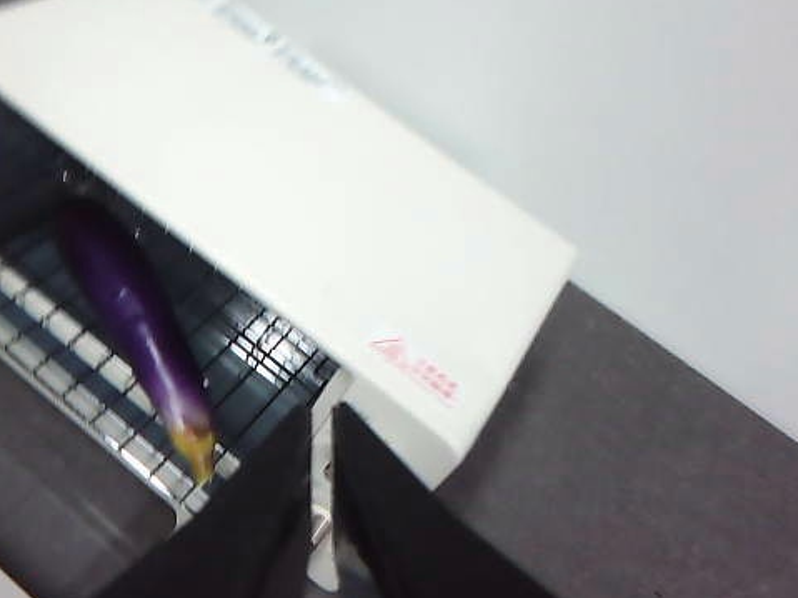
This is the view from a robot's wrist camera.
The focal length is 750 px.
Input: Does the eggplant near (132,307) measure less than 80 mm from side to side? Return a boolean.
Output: True
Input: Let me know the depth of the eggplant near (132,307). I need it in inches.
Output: 18.3 in
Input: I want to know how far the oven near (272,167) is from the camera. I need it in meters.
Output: 0.439 m
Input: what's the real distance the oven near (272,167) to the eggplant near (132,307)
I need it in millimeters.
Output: 125 mm
